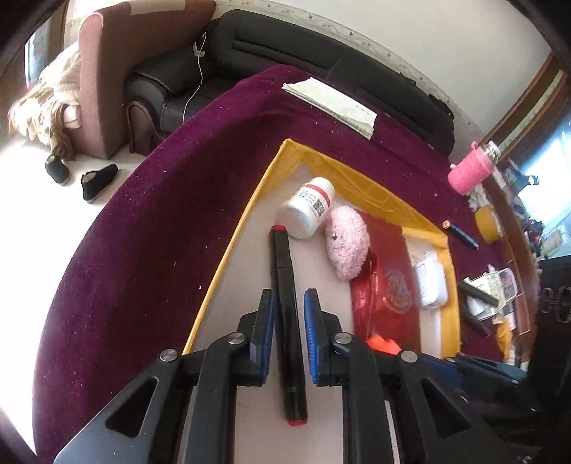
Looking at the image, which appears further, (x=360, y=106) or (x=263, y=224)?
(x=360, y=106)

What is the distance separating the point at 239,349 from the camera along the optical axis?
3.05 inches

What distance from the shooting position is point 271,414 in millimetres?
109

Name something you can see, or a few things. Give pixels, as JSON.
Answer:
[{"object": "yellow-edged tray", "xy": [228, 250]}]

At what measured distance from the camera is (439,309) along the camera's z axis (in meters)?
0.193

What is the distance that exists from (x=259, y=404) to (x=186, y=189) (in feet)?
0.542

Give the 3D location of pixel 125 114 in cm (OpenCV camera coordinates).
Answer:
(-87.5, -69.4, 80.1)

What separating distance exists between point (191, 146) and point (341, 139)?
0.233 metres

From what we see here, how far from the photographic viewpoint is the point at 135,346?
100mm

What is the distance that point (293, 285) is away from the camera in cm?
14.6

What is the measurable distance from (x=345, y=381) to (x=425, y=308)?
0.563 ft

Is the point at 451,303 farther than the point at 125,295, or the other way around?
the point at 451,303

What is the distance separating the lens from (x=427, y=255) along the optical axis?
0.657 feet

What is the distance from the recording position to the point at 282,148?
172 millimetres

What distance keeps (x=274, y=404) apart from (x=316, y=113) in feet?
1.291

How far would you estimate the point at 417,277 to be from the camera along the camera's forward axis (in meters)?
0.191

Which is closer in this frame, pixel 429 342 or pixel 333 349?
pixel 333 349

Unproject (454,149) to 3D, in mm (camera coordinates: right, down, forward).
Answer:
(1410, -776, 1315)
